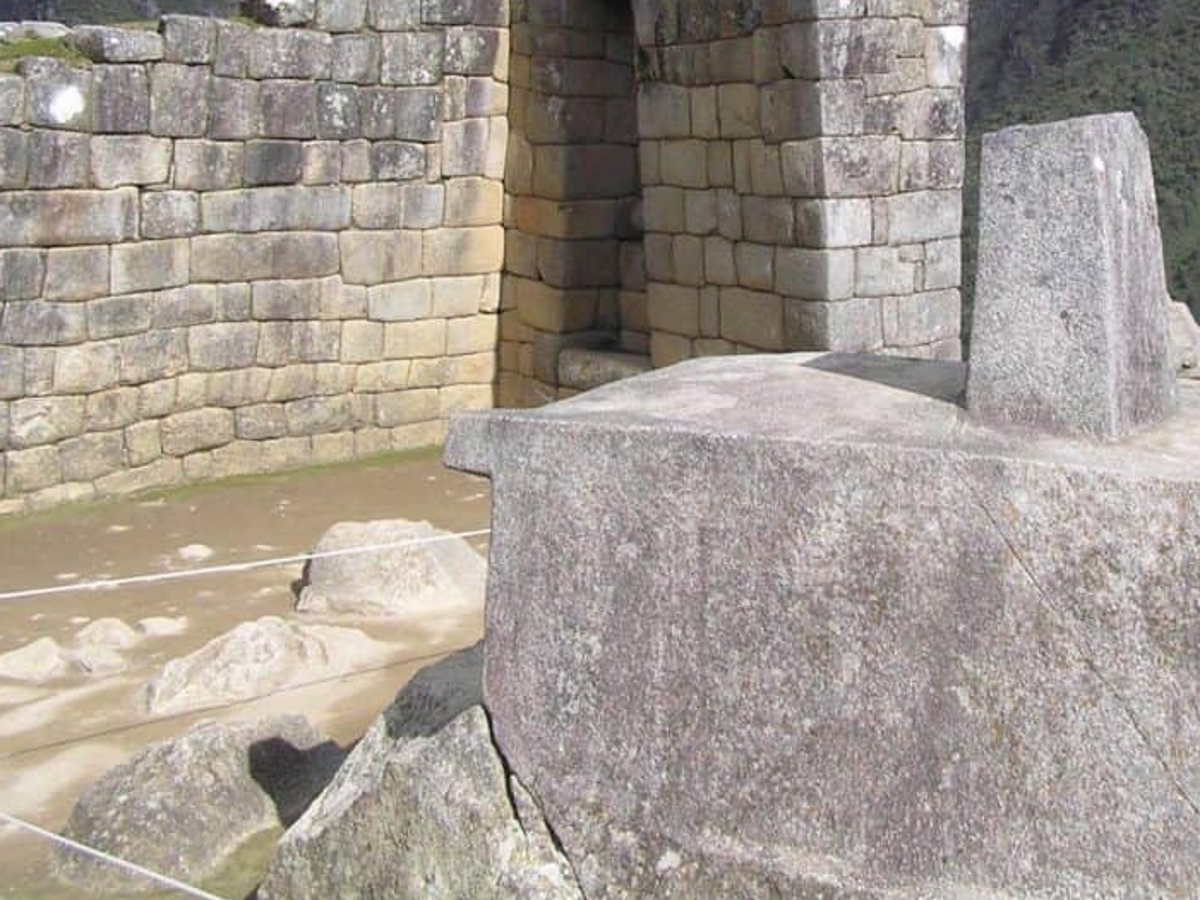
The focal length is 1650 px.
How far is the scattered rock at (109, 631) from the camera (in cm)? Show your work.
Edges: (78, 630), (143, 637)
True size ~ 22.9 cm
Size in pixels = sqrt((143 - 78)**2 + (637 - 630)**2) = 65 px
Distance from the camera = focal length * true size / size in pixels = 1650 * 22.9 / 65 = 581.3 cm
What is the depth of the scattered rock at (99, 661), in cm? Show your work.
Edges: (61, 657), (128, 661)
True size ~ 22.7 cm
Size in pixels = sqrt((128 - 61)**2 + (661 - 657)**2) = 67 px
Distance from the camera = focal length * true size / size in pixels = 1650 * 22.7 / 67 = 559.0 cm
